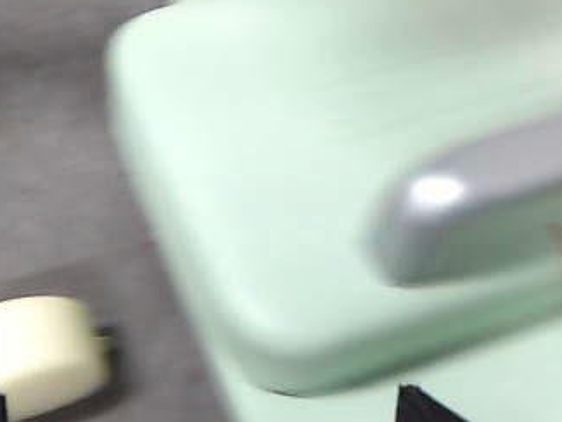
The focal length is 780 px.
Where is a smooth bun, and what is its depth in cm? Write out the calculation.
Pixel: (16, 357)
Edge pixels: (3, 304), (31, 416)
Apparent size = sqrt((31 - 3)^2 + (416 - 304)^2) = 115 px
Physical size ≈ 4.6 cm
Distance = focal length * physical size / apparent size = 780 * 4.6 / 115 = 31.2 cm
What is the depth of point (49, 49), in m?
0.43
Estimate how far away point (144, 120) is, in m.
0.29
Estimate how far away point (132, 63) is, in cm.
30.6
